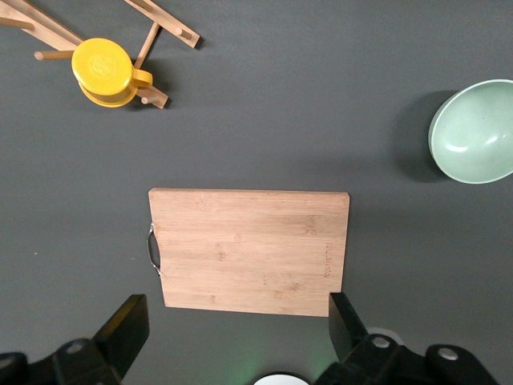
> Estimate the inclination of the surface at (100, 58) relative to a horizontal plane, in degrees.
27
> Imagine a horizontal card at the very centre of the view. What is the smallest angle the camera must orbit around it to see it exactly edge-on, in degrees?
70
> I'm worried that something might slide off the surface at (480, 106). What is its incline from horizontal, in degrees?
19
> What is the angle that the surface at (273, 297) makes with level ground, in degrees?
1
